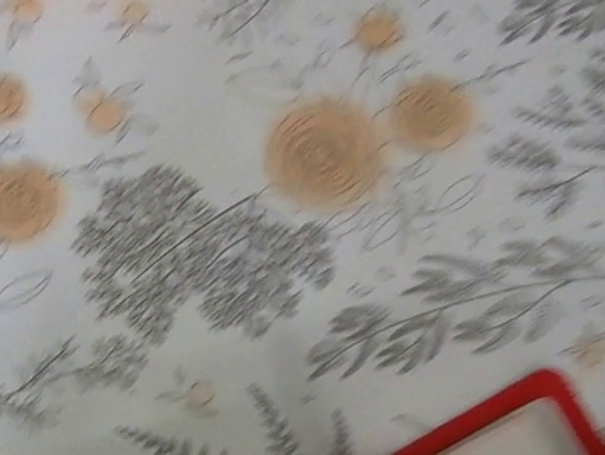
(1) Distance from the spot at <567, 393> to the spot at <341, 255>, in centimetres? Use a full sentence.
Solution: As the crow flies, the spot at <341, 255> to the spot at <567, 393> is 8.5 cm.
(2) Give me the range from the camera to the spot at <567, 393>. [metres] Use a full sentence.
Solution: The spot at <567, 393> has a depth from the camera of 0.196 m.
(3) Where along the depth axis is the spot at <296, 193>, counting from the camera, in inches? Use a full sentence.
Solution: The spot at <296, 193> sits 8.5 in from the camera.
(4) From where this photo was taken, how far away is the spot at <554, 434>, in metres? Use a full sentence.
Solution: The spot at <554, 434> sits 0.186 m from the camera.
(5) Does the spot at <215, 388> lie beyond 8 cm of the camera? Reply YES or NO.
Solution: YES
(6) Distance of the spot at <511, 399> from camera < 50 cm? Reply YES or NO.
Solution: YES
